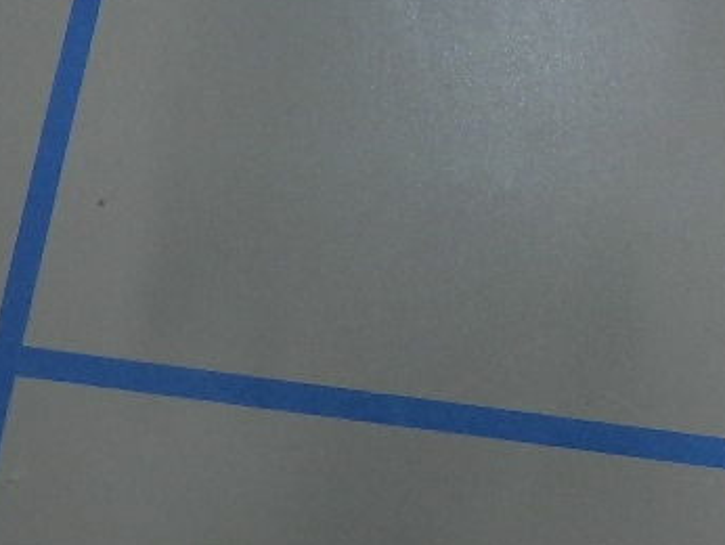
The z-distance from the camera to the point at (487,147) is 0.342 m.
In this image, the depth of the point at (32,512) is roughly 0.322 m.
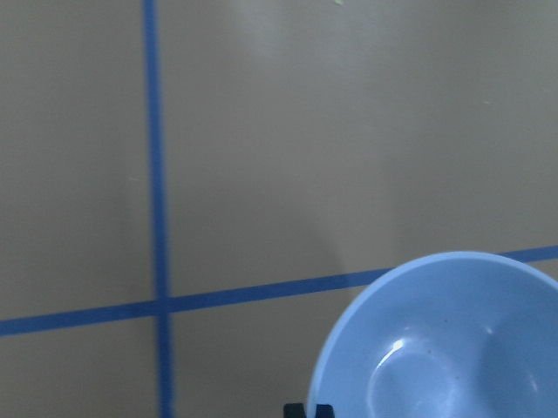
The z-distance from the camera to the point at (505,288) is 0.187 m.
In this image, the depth of the point at (294,328) is roughly 0.276 m.
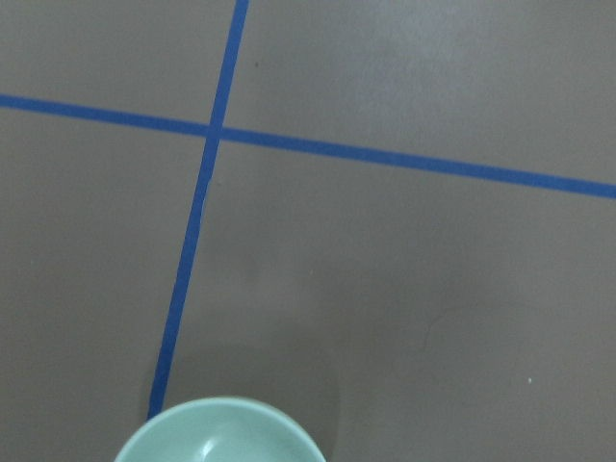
The z-distance from the camera to the point at (317,394) is 0.302 m.
In this image, the depth of the point at (285,162) is roughly 0.314 m.
